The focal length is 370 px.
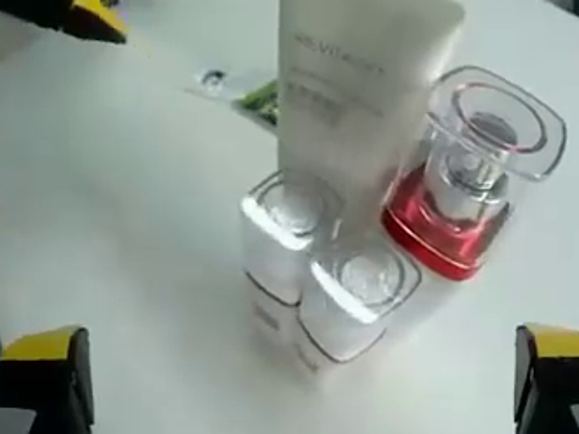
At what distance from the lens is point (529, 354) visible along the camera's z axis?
87 millimetres

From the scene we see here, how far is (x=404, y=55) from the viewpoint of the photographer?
87 mm

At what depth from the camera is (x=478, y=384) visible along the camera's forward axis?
7.62 inches

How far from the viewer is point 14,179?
271 mm

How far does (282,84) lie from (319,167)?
32mm

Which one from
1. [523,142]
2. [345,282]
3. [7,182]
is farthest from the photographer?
[7,182]

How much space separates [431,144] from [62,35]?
0.558 meters

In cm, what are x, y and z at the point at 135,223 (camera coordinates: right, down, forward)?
(-11.2, 0.7, 25.5)

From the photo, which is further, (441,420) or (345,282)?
(441,420)

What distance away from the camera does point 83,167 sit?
11.12 inches

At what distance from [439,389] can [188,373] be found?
147 millimetres

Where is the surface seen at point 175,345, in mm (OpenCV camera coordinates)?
(-68, 78, 206)

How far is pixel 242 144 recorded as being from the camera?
1.002 ft

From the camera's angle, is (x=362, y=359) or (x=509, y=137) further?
(x=362, y=359)

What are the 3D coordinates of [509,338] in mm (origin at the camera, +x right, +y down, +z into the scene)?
(146, 87, 210)

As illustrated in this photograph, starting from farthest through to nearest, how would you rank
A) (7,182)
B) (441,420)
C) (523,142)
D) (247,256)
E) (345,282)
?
(7,182), (441,420), (247,256), (345,282), (523,142)

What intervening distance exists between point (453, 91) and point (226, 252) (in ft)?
0.617

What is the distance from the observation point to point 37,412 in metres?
0.063

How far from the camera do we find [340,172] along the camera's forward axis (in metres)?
0.125

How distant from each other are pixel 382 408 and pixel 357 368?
29mm

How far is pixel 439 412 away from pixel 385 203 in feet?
0.489

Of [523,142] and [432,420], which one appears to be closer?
[523,142]

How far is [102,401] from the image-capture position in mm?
180
